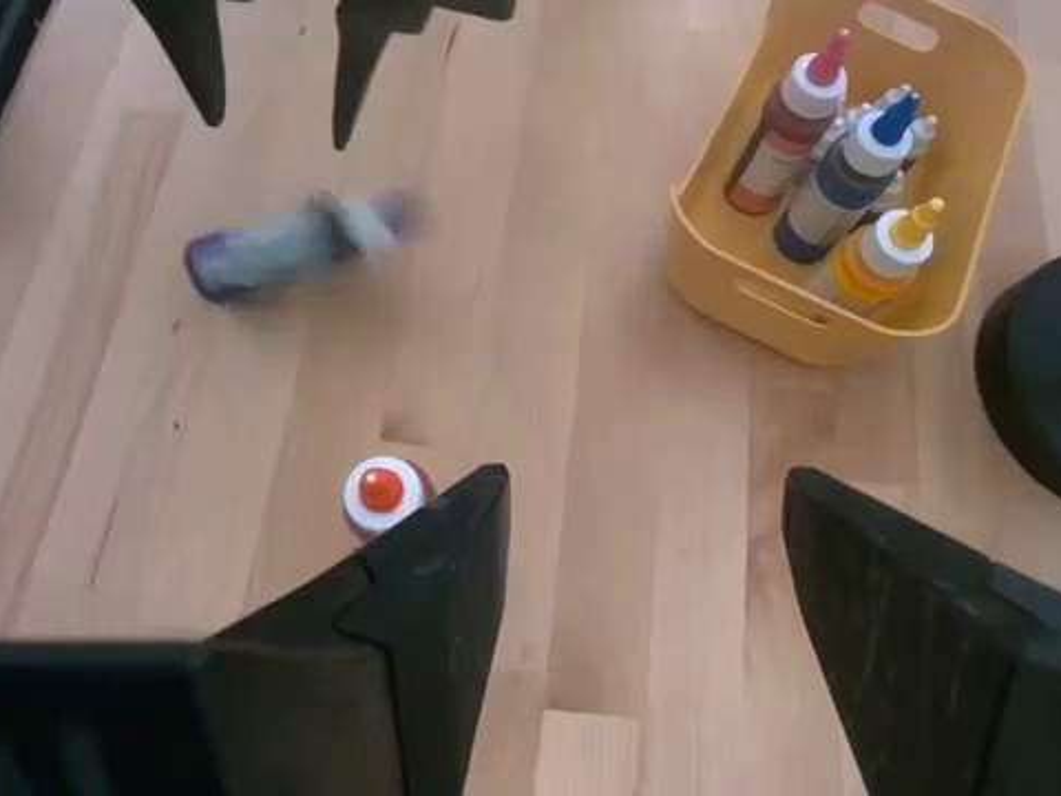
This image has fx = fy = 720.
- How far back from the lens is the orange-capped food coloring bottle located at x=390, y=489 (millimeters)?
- I'd estimate 249 millimeters.
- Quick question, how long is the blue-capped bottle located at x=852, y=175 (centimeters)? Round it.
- around 11 centimeters
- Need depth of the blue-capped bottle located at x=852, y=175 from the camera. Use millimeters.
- 341 millimeters, roughly.
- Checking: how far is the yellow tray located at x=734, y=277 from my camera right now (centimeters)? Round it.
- 33 centimeters.
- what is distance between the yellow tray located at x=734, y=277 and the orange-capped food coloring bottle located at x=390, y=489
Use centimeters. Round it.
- I get 19 centimeters.
